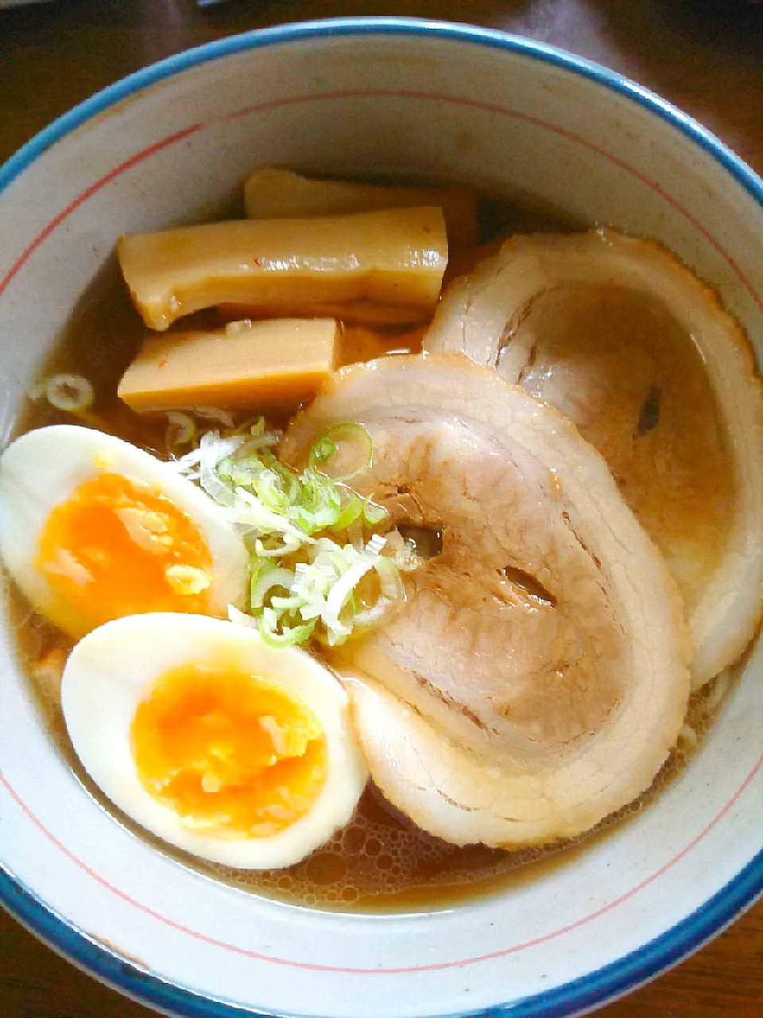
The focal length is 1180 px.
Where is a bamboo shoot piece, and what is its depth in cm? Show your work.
Location: (288, 266)
Opposite edges: (123, 272), (447, 257)
Span in pixels = √((447 − 123)² + (272 − 257)²) = 324 px
Real span ≈ 6.0 cm
Depth = focal length × real span / span in pixels = 1180 × 6.0 / 324 = 21.9 cm
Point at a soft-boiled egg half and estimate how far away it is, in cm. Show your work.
Location: (214, 738)
Opposite edges: (70, 658), (351, 814)
Span in pixels = √((351 − 70)² + (814 − 658)²) = 321 px
Real span ≈ 5.6 cm
Depth = focal length × real span / span in pixels = 1180 × 5.6 / 321 = 20.6 cm
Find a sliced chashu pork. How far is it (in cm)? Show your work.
Location: (505, 611)
Opposite edges: (432, 359), (567, 835)
Span in pixels = √((567 − 432)² + (835 − 359)²) = 495 px
Real span ≈ 8.9 cm
Depth = focal length × real span / span in pixels = 1180 × 8.9 / 495 = 21.2 cm
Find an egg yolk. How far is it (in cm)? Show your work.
Location: (229, 751)
Opposite edges: (135, 712), (320, 789)
Span in pixels = √((320 − 135)² + (789 − 712)²) = 200 px
Real span ≈ 3.5 cm
Depth = focal length × real span / span in pixels = 1180 × 3.5 / 200 = 20.6 cm
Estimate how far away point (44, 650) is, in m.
0.224
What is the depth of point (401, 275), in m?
0.218
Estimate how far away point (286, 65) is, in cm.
20.2
